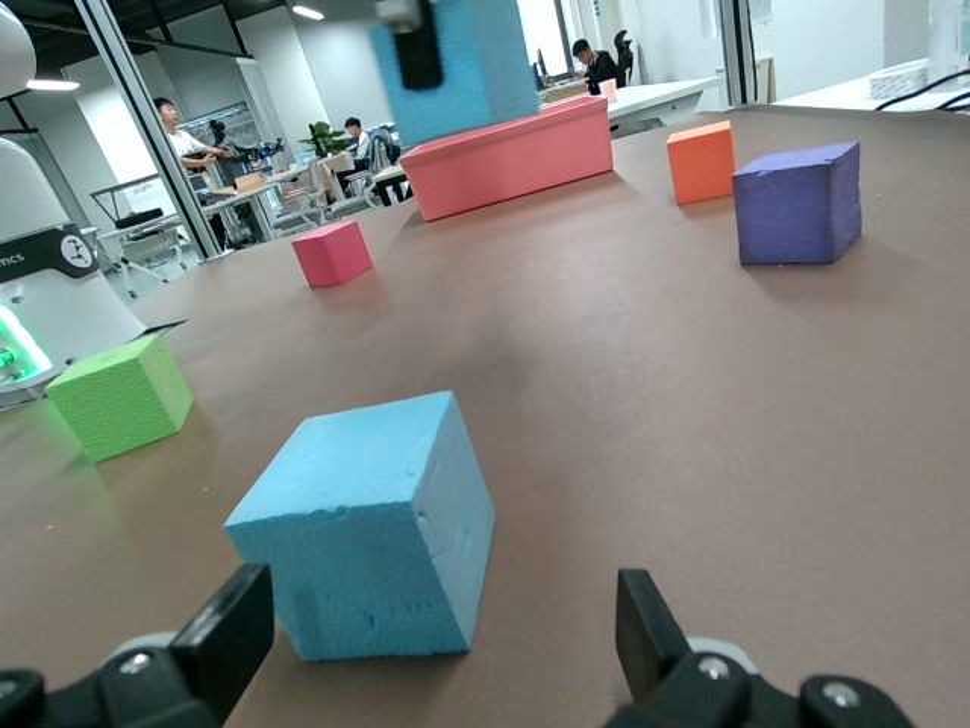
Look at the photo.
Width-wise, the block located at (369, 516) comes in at 8.5 cm.
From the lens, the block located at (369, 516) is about 15.9 cm away.
